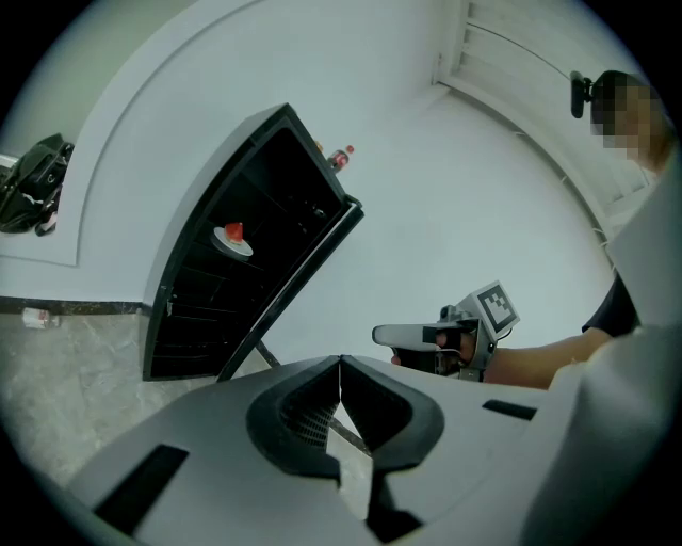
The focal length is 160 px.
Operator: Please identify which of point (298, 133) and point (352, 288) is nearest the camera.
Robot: point (298, 133)
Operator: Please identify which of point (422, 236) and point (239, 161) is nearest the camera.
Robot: point (239, 161)
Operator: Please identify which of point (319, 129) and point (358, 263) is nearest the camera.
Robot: point (319, 129)
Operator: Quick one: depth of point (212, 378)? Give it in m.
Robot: 0.620 m
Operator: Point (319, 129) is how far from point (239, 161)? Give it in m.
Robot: 0.545 m
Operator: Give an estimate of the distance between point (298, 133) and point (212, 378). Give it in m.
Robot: 1.086 m
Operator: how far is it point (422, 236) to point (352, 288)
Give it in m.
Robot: 0.473 m
